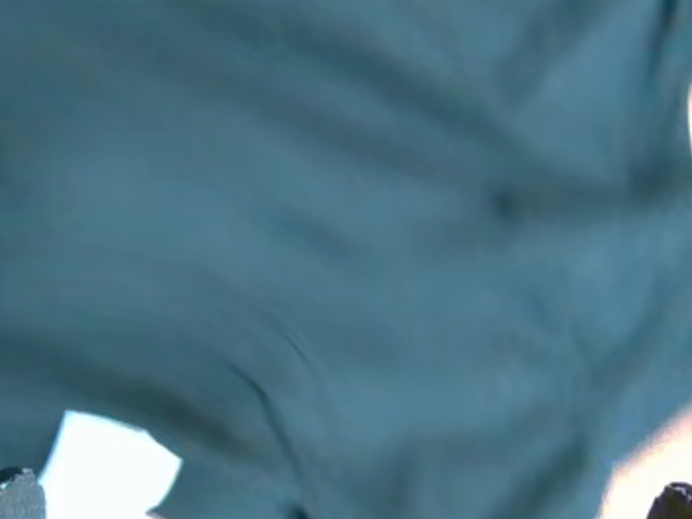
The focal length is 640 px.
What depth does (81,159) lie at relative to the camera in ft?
0.62

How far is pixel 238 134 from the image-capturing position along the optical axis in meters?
0.21

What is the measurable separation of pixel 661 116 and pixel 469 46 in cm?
14.6

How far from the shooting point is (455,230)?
270 millimetres

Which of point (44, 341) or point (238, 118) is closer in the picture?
point (44, 341)

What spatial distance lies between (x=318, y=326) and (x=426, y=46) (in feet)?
0.40

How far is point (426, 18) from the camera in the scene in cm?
25.7

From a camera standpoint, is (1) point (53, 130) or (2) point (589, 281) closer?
(1) point (53, 130)

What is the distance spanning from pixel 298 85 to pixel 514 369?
0.529 ft

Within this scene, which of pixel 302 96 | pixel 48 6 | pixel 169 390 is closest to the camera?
pixel 48 6

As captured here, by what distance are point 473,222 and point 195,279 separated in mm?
126

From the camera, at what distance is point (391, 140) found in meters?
0.25

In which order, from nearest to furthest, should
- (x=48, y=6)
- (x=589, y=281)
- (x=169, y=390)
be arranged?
(x=48, y=6)
(x=169, y=390)
(x=589, y=281)

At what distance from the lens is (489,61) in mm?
277

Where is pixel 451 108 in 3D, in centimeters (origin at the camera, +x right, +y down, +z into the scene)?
(4.4, -6.2, 26.6)

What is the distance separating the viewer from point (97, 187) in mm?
191

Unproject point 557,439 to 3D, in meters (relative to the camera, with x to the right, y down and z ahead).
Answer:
(0.105, 0.090, 0.312)

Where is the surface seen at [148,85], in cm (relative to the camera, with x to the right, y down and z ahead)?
(-6.1, -5.4, 19.8)

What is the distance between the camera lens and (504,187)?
0.937 ft

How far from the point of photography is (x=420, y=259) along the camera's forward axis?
0.855 ft

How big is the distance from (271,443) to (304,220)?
3.18 inches

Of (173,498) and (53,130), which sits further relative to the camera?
(173,498)

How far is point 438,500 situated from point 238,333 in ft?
0.40
